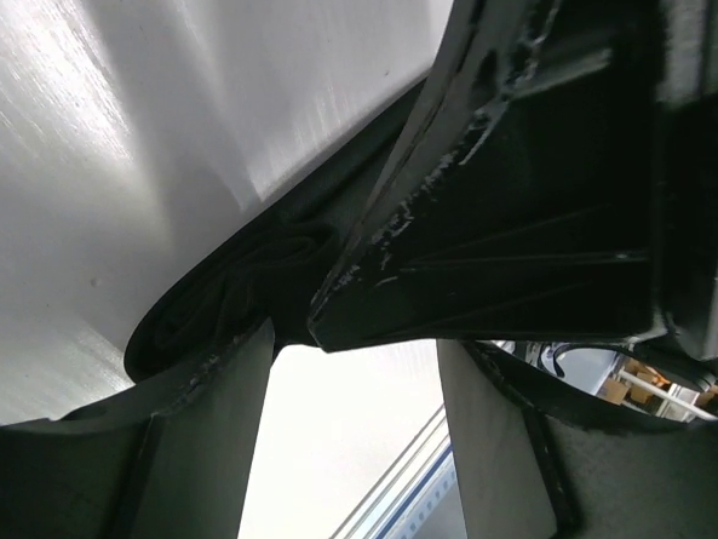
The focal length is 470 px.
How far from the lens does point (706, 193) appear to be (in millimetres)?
75

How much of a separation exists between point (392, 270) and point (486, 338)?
28mm

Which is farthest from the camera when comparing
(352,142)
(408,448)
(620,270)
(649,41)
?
(408,448)

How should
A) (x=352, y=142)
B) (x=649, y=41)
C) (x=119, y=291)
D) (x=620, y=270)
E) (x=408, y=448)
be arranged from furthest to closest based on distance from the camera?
(x=408, y=448), (x=352, y=142), (x=119, y=291), (x=620, y=270), (x=649, y=41)

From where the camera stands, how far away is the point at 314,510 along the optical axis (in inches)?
10.30

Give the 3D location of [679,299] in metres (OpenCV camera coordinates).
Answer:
(0.061, 0.006, 0.090)

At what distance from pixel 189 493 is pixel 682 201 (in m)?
0.098

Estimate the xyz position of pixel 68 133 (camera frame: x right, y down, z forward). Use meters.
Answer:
(-0.064, -0.030, 0.103)

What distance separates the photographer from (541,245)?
0.319 feet

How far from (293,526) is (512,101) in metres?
0.247

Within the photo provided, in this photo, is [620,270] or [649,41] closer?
[649,41]

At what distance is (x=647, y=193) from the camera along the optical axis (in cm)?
8.6

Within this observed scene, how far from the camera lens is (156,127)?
116 millimetres

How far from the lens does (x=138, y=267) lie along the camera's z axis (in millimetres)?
127

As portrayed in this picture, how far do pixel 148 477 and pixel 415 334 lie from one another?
70mm

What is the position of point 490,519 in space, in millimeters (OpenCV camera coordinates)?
(25, 48, 91)

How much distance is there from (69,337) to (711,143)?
0.142 m

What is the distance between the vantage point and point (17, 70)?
9.2 centimetres

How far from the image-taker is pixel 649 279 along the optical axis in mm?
94

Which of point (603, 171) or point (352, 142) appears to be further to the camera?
point (352, 142)

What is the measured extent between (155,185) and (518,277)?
3.64 inches

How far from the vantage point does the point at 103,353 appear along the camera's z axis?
0.130 meters
